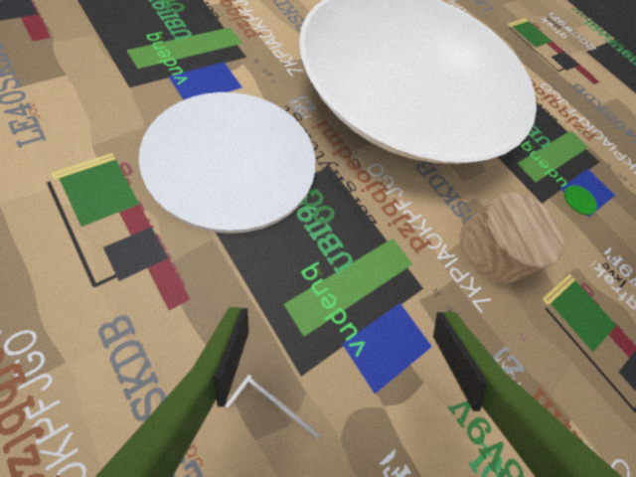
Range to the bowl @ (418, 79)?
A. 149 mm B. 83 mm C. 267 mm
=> C. 267 mm
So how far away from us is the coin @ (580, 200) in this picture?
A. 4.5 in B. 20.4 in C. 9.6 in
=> C. 9.6 in
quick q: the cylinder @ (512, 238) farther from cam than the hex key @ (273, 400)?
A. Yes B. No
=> A. Yes
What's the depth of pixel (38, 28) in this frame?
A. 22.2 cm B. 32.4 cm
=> A. 22.2 cm
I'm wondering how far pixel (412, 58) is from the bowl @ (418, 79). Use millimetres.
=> 24 mm
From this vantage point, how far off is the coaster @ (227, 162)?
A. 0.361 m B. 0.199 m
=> B. 0.199 m
